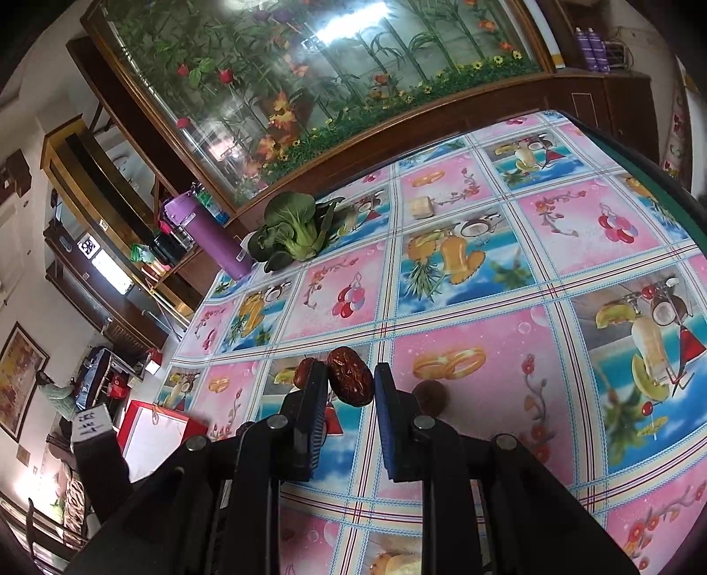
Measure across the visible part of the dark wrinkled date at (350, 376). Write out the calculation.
Real span ≈ 2.7 cm
Edges: (347, 347), (354, 406)
Apparent span = √((354 - 347)² + (406 - 347)²) = 59 px
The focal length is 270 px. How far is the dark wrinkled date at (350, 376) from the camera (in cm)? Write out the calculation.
Distance = focal length · real span / apparent span = 270 · 2.7 / 59 = 12.4 cm
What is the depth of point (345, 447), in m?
0.177
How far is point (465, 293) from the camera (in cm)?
21.2
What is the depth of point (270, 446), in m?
0.066
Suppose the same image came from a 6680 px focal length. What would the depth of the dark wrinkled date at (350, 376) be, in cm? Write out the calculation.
Distance = focal length · real span / apparent span = 6680 · 2.7 / 59 = 305.7 cm
